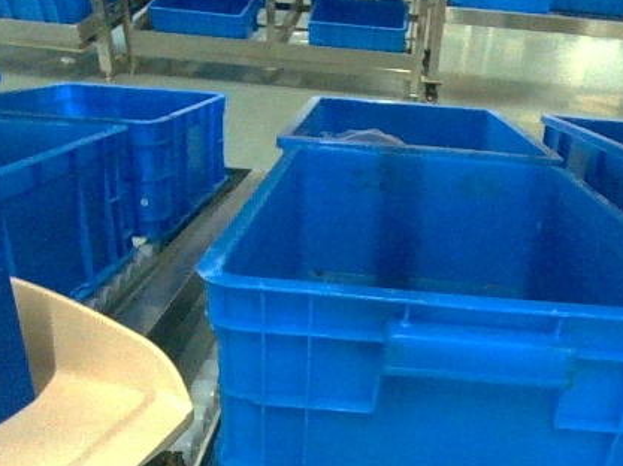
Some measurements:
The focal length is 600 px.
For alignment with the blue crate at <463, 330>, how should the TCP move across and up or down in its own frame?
right 4.8 cm, then down 10.4 cm

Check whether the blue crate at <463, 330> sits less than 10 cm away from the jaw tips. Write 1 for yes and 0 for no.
0

